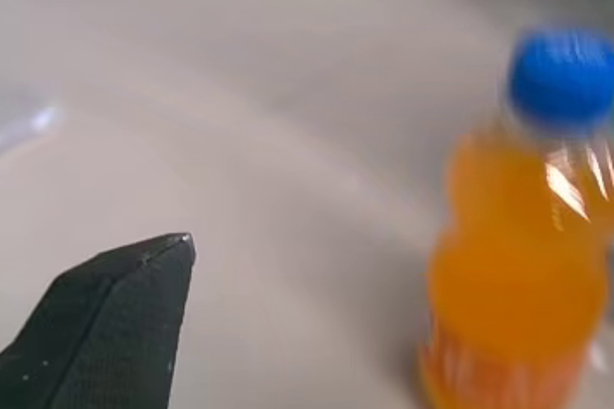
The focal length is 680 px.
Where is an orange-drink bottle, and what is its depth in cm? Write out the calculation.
Position in the image: (542, 182)
Edge pixels: (453, 218), (607, 249)
Apparent size = sqrt((607 - 453)^2 + (249 - 218)^2) = 157 px
True size: about 4.0 cm
Depth = focal length * true size / apparent size = 680 * 4.0 / 157 = 17.3 cm
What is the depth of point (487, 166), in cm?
16.9
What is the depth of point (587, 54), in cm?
15.1
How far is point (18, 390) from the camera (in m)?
0.061
